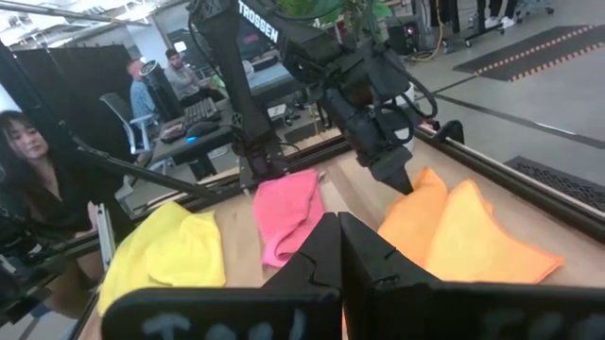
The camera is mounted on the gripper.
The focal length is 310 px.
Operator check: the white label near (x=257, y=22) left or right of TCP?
left

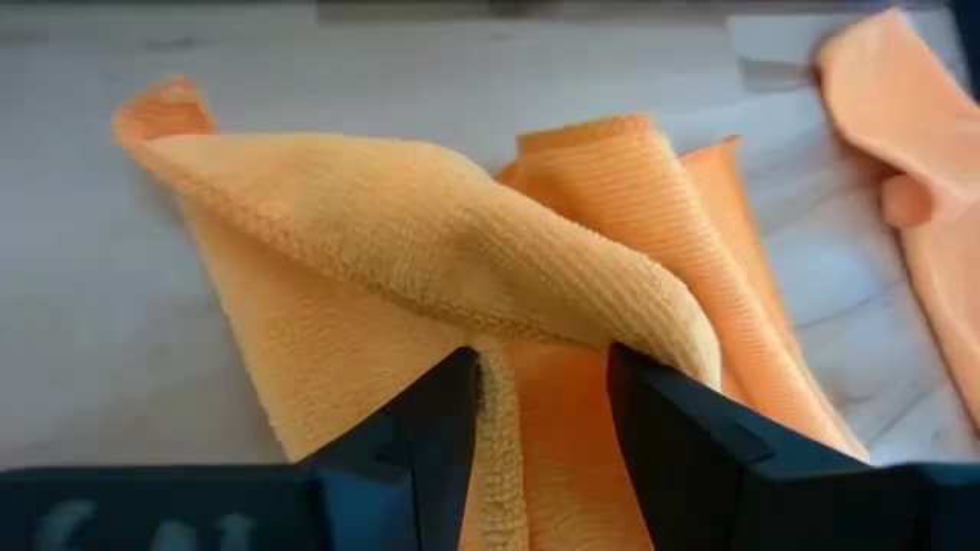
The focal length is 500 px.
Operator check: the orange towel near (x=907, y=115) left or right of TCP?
right

